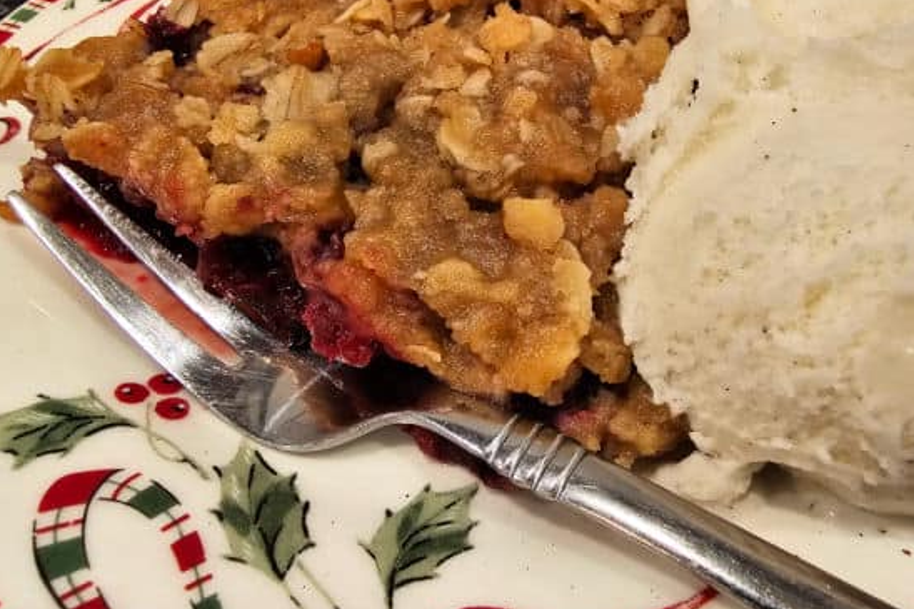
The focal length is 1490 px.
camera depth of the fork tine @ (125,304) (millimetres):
238
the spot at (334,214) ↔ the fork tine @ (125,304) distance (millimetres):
39
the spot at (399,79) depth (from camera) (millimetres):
239
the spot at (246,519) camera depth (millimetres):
214
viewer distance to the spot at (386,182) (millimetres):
227
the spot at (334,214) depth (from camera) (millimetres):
226
